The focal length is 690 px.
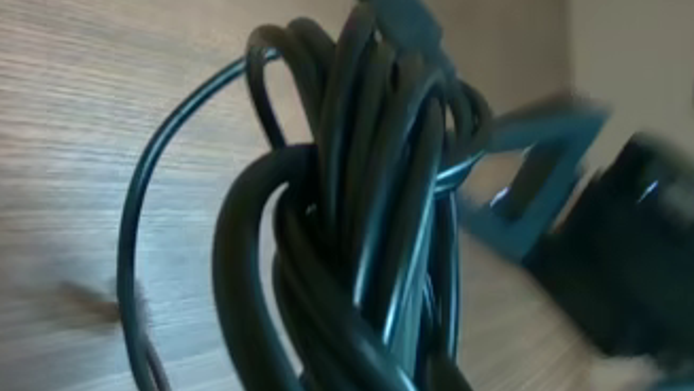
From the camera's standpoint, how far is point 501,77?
0.672 metres

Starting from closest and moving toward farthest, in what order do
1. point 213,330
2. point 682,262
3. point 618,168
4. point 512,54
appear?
point 682,262, point 618,168, point 213,330, point 512,54

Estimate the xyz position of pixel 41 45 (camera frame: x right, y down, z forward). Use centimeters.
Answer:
(-11.2, -5.5, 25.5)

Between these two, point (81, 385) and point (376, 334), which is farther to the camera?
point (81, 385)

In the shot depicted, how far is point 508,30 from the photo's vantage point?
2.271ft

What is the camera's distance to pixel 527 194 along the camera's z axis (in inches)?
9.47

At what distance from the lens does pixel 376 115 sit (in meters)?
0.092

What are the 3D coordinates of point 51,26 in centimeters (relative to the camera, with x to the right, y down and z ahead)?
(-11.0, -6.3, 25.9)

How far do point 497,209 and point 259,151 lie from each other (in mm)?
153

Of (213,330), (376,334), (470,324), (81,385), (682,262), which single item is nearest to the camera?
(376,334)

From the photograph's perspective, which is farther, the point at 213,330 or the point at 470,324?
the point at 470,324

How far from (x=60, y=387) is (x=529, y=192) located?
7.20 inches

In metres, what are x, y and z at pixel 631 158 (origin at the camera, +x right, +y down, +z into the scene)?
(0.101, -0.013, 0.238)

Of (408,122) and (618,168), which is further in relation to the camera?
(618,168)

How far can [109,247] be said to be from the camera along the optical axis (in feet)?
0.917

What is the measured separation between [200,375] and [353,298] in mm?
255

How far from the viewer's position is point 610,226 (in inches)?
9.19

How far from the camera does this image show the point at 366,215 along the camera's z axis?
8.6 centimetres

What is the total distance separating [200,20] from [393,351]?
273 mm

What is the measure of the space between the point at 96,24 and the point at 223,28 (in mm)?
74

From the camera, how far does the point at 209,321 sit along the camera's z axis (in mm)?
325

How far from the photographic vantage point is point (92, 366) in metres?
0.273
